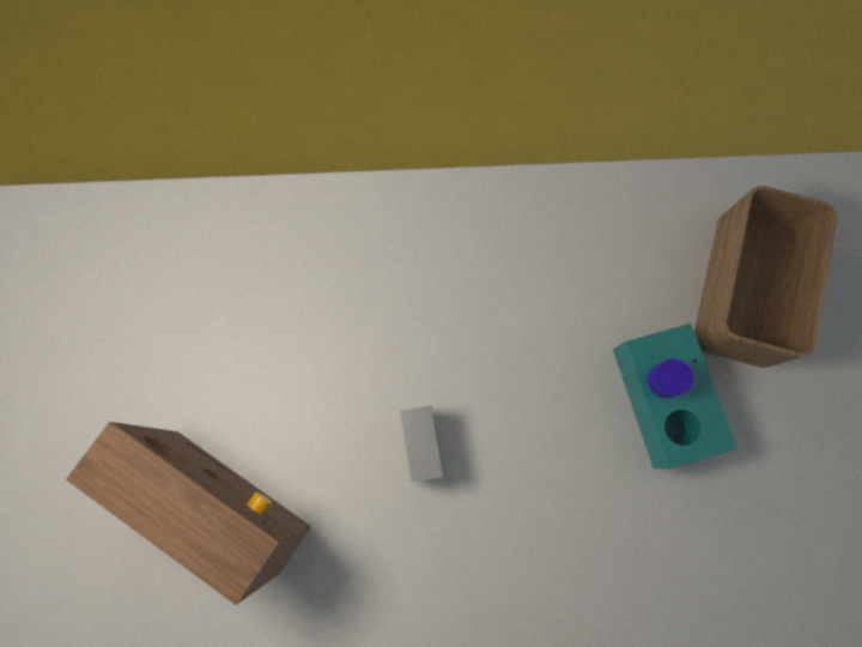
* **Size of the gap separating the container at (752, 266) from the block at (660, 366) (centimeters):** 1.6
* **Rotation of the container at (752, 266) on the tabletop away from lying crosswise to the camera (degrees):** 74
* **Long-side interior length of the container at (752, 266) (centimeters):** 14.9
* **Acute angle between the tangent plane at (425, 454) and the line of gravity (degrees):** 90
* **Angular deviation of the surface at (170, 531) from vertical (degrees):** 90
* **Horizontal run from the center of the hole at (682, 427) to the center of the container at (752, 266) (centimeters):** 17.4
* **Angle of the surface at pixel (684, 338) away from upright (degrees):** 90
